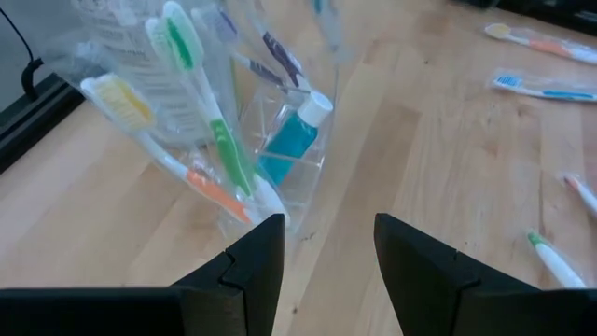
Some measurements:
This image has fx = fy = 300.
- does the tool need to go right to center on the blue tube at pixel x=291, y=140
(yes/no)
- No
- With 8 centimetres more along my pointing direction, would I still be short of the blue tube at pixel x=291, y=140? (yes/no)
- Yes
